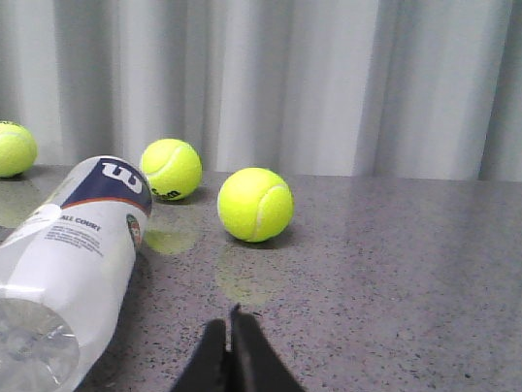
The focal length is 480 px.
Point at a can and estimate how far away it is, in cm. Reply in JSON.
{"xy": [61, 277], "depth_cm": 22.7}
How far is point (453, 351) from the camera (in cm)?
28.9
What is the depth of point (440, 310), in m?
0.335
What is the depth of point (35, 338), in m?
0.221
